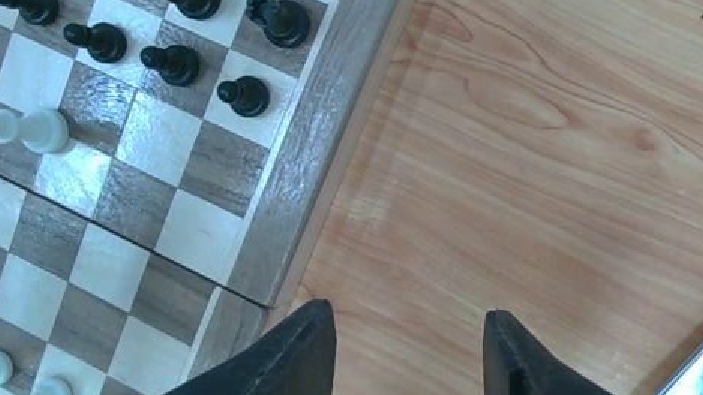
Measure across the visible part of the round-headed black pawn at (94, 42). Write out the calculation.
Physical span ≈ 2.1 cm
Endpoints: (69, 42), (126, 42)
Span in pixels = 126 - 69 = 57 px
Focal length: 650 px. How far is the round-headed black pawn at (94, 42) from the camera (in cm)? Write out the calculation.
Depth = focal length · physical span / span in pixels = 650 · 2.1 / 57 = 23.9 cm
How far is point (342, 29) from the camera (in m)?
0.24
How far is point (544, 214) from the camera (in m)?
0.26
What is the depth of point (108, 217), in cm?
26.6
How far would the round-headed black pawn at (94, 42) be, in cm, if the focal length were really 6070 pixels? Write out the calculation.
Depth = focal length · physical span / span in pixels = 6070 · 2.1 / 57 = 223.6 cm
